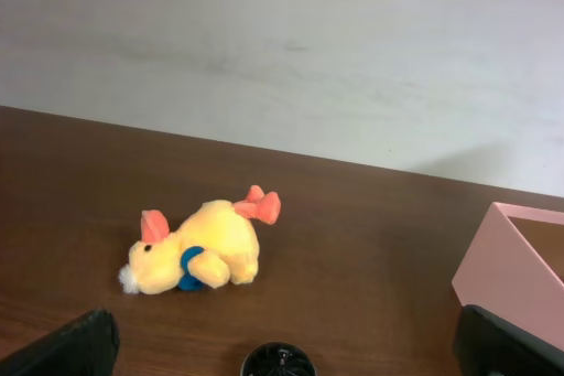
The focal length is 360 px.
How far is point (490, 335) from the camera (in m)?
0.080
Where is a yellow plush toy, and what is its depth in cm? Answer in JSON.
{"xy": [191, 258], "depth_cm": 30.1}
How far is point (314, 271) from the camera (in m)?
0.367
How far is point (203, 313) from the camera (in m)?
0.301
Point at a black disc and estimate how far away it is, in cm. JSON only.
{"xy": [279, 374], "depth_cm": 23.7}
